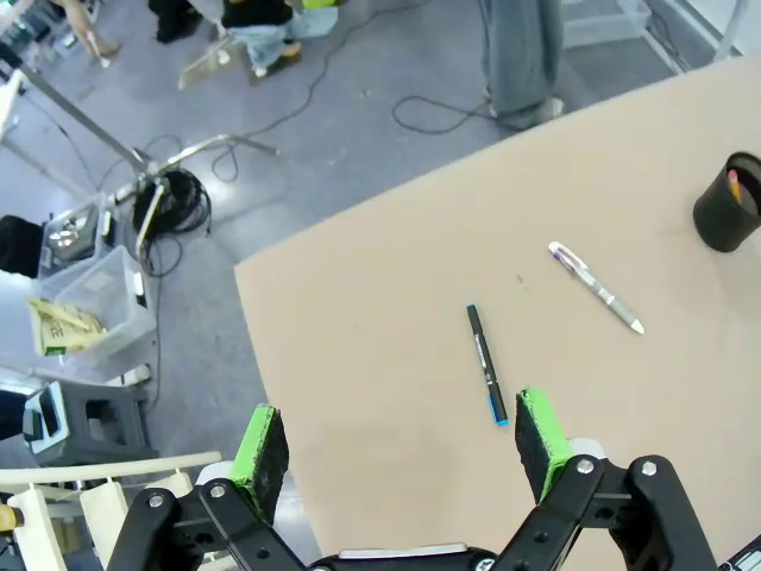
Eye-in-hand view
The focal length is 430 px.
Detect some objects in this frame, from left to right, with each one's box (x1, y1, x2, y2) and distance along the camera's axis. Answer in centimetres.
metal tripod stand: [0, 43, 279, 255], 158.2 cm
gray step stool: [24, 382, 158, 466], 109.9 cm
yellow bag: [27, 299, 106, 356], 147.1 cm
clear plastic bin: [38, 194, 118, 286], 167.6 cm
clear plastic bin: [55, 246, 156, 368], 173.3 cm
black cable: [132, 169, 212, 278], 175.1 cm
black pen: [467, 305, 508, 426], 41.7 cm
silver pen: [548, 241, 644, 334], 44.8 cm
black cable: [644, 0, 692, 71], 151.7 cm
black pen holder: [693, 152, 761, 252], 36.2 cm

